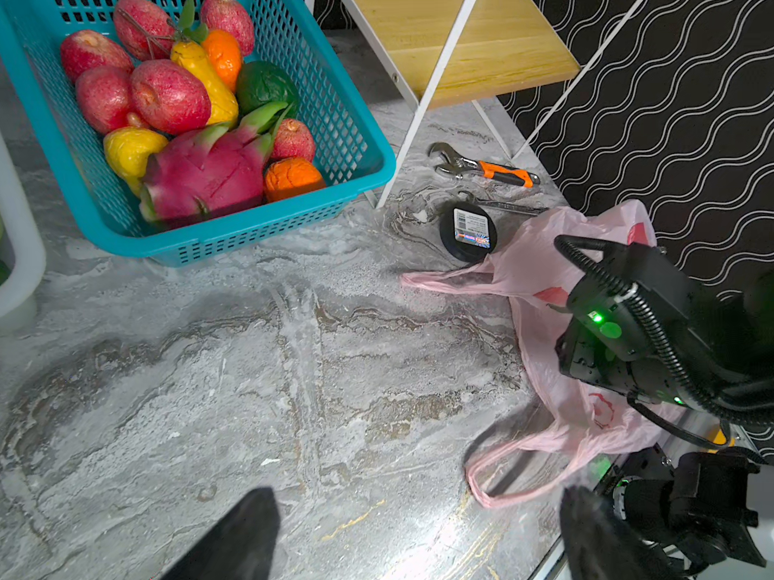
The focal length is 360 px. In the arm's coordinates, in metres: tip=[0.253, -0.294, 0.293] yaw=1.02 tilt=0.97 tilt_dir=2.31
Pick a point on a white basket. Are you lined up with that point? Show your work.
White basket: pixel (15, 299)
Going straight down, the gripper lands at: (300, 500)
Offset right in the picture ≈ -0.188 m
Offset up in the picture ≈ 0.104 m
Picture right, in the arm's axes = (cos(yaw), sin(yaw)) = (cos(1.02), sin(1.02)) = (0.523, 0.852)
Picture up, in the arm's axes = (-sin(yaw), cos(yaw)) = (-0.852, 0.523)
Move = offset right * picture right + offset up * picture up = -0.188 * (0.523, 0.852) + 0.104 * (-0.852, 0.523) = (-0.187, -0.106) m
New position = tip + move = (0.253, -0.294) + (-0.187, -0.106) = (0.066, -0.400) m
Length of the move = sqrt((-0.187)^2 + (-0.106)^2) = 0.215 m
Lined up (within 0.02 m)? 0.215 >= 0.02, so no
